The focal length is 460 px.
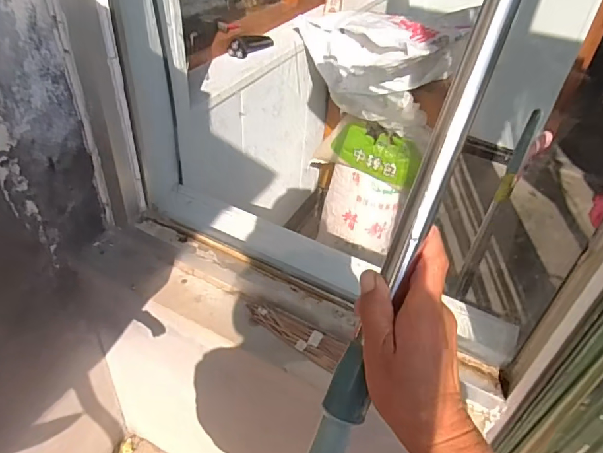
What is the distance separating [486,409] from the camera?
2.357 ft

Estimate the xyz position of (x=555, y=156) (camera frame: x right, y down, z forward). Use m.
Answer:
(1.360, -0.376, 2.484)

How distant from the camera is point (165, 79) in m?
0.930

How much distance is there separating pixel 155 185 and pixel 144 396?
68.9 cm

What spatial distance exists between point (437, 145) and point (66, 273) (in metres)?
0.816

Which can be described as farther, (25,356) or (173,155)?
(173,155)

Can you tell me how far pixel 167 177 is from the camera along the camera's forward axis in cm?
104.1

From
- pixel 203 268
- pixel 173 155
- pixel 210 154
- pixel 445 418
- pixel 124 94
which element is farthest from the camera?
pixel 210 154

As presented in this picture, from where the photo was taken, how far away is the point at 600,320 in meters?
0.531

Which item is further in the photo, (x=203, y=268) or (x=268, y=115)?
(x=268, y=115)

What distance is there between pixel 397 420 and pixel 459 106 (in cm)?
20.5

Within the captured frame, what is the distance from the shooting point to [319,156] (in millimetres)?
1619

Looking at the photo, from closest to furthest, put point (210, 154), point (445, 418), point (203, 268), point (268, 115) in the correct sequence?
point (445, 418) < point (203, 268) < point (210, 154) < point (268, 115)

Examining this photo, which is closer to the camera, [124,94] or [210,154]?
[124,94]

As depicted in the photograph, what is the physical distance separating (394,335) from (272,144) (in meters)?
1.271

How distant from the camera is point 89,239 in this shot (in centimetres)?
91.5

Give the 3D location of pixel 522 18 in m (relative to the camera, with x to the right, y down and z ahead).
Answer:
(1.007, -0.944, 2.112)

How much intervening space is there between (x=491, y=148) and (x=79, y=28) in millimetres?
1939

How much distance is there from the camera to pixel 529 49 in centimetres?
215.9

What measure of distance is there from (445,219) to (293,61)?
1084 millimetres

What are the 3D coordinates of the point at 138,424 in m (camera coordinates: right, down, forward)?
(-0.476, 0.576, 1.353)

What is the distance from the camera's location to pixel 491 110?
2329 millimetres

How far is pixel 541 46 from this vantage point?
83.85 inches
